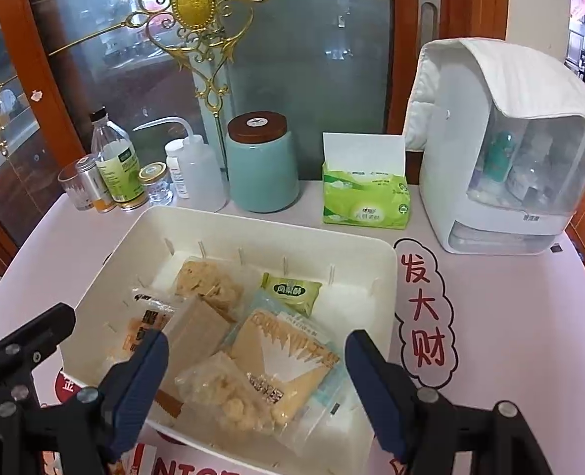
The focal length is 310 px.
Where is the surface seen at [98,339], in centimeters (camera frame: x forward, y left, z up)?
(28.4, 22.2, -11.7)

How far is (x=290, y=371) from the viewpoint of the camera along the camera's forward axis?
0.271 metres

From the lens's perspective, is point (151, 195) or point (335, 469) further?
point (151, 195)

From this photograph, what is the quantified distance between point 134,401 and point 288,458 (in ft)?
0.764

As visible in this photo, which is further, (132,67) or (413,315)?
(132,67)

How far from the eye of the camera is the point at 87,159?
17.34 inches

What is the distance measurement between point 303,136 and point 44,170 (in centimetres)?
66.0

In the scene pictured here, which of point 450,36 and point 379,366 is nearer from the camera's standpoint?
point 379,366

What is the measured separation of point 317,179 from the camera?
1.868 ft

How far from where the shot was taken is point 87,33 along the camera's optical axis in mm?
337

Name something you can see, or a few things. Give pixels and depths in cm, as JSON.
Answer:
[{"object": "brown paper packet", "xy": [196, 326], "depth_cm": 29.0}, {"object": "small green packet", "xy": [291, 292], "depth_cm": 35.4}, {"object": "white bin", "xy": [379, 279], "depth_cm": 33.5}]

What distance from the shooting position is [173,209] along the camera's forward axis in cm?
36.1

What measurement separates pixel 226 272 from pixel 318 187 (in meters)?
0.229

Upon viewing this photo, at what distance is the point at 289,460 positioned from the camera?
0.231 meters

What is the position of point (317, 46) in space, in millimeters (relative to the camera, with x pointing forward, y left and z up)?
(394, -46, 290)

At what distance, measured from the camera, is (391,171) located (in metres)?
0.422

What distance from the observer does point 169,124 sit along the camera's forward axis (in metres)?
0.485

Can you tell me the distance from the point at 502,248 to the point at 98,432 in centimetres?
50.8
